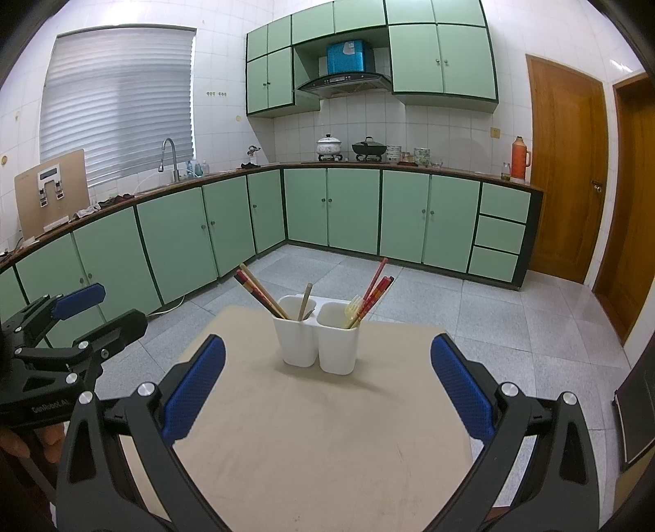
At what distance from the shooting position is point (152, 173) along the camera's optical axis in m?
1.537

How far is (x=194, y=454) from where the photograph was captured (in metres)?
0.267

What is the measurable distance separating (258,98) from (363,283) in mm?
2054

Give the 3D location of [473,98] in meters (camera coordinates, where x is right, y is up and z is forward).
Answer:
(1.000, 1.166, 1.220)

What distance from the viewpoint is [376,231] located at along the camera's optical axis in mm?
1929

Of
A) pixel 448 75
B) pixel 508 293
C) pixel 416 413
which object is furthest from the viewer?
pixel 508 293

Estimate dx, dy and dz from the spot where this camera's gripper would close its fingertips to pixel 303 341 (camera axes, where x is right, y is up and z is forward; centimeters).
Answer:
(-4.3, -8.9, 29.1)

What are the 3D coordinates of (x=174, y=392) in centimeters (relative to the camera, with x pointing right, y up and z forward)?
(-5.7, -4.6, 7.2)

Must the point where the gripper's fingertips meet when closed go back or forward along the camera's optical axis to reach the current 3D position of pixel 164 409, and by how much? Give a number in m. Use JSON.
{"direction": "back", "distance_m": 0.066}

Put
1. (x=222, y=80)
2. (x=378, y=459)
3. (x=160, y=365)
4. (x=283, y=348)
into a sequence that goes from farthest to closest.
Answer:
1. (x=222, y=80)
2. (x=160, y=365)
3. (x=283, y=348)
4. (x=378, y=459)

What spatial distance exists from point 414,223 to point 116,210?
6.399 feet

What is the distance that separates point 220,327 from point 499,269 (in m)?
1.784

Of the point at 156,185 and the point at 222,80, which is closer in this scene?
the point at 156,185

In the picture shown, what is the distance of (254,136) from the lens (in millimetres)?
2364

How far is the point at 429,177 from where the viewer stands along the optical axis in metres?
1.545

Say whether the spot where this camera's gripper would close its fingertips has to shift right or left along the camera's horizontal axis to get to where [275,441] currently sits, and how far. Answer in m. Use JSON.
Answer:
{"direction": "left", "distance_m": 0.081}

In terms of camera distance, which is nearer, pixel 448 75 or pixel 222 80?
pixel 448 75

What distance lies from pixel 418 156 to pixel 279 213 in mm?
1307

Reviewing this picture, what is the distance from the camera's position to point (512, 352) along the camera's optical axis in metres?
1.009

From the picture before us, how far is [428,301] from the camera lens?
4.910 ft

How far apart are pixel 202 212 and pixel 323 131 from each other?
60.67 inches

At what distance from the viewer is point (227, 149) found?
212.5 centimetres

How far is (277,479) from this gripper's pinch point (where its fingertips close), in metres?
0.291

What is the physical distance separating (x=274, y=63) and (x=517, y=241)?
2574mm

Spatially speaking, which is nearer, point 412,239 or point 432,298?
point 432,298

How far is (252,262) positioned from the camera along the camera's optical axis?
2.098m

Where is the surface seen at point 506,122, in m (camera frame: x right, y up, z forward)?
(1.480, 1.217, 1.434)
